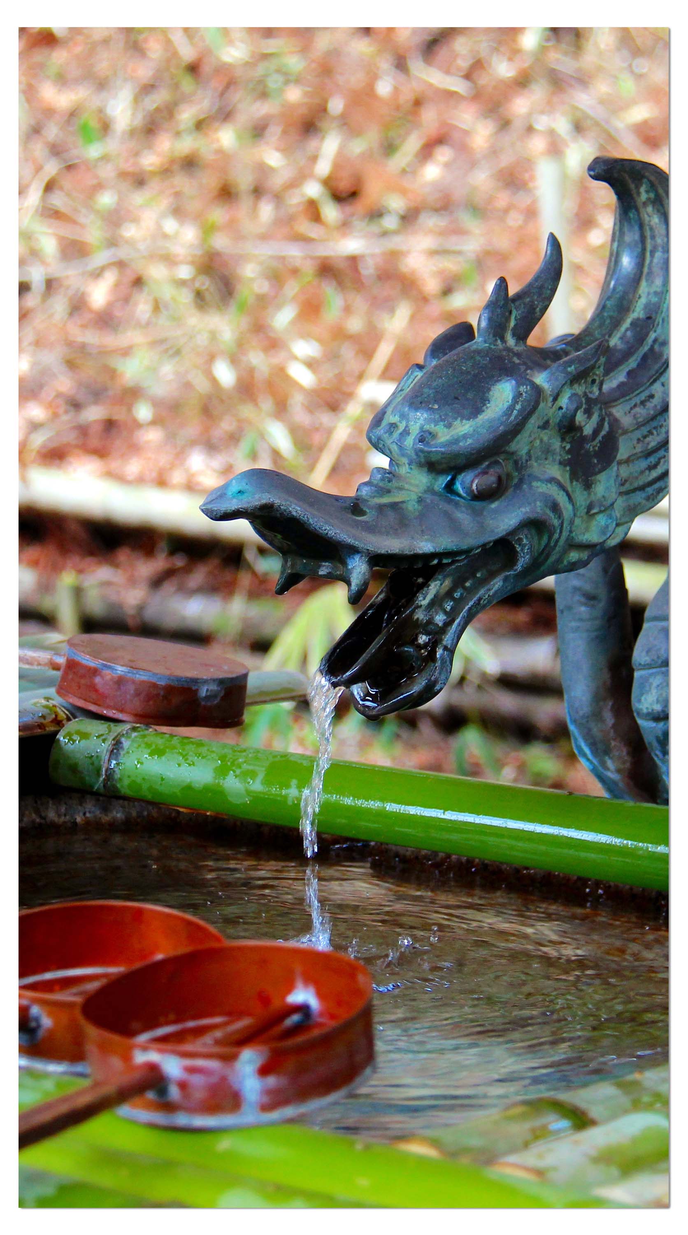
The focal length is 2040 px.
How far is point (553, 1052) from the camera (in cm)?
78.3
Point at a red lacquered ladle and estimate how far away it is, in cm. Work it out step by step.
Position in the image: (220, 1039)
Edge pixels: (22, 1113), (371, 1002)
Size in pixels = sqrt((371 - 22)^2 + (1113 - 1002)^2) = 366 px
True size ≈ 12.1 cm
Distance = focal length * true size / size in pixels = 2040 * 12.1 / 366 = 67.4 cm
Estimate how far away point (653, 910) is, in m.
0.958
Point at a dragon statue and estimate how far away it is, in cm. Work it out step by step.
Position in the image: (513, 499)
Edge pixels: (414, 707), (626, 163)
Size in pixels = sqrt((626 - 414)^2 + (707 - 163)^2) = 584 px
True size ≈ 24.5 cm
Distance = focal length * true size / size in pixels = 2040 * 24.5 / 584 = 85.6 cm
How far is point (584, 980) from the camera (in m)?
0.861
